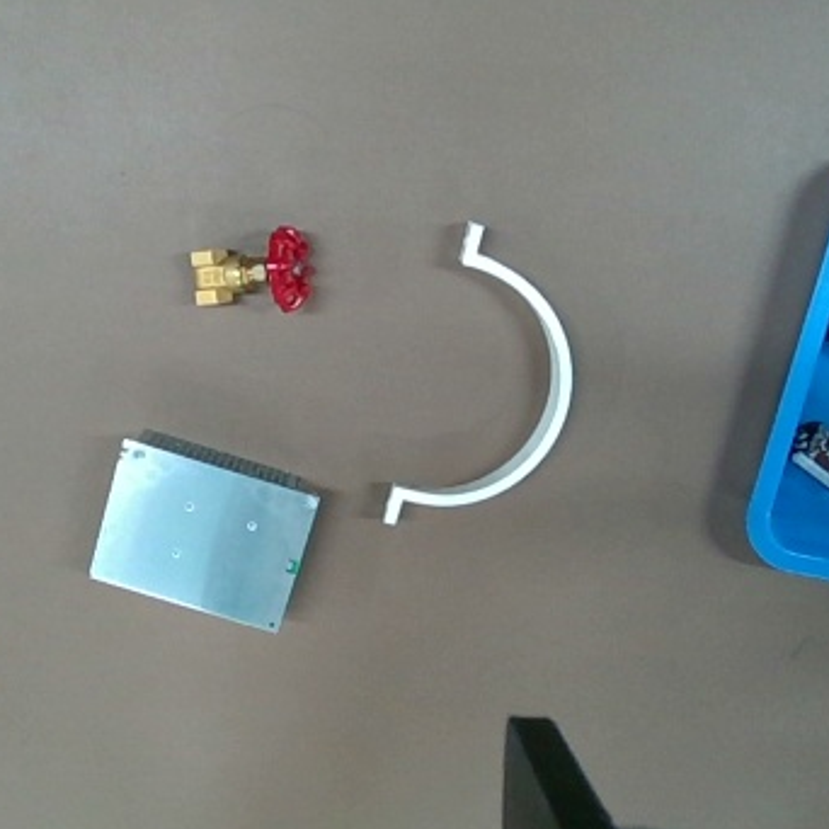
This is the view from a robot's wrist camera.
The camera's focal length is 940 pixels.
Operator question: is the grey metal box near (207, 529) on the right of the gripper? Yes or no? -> No.
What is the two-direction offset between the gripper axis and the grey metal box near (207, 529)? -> 4.1 centimeters left and 5.1 centimeters down.
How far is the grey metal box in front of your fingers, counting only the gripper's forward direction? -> 43.5 centimeters.
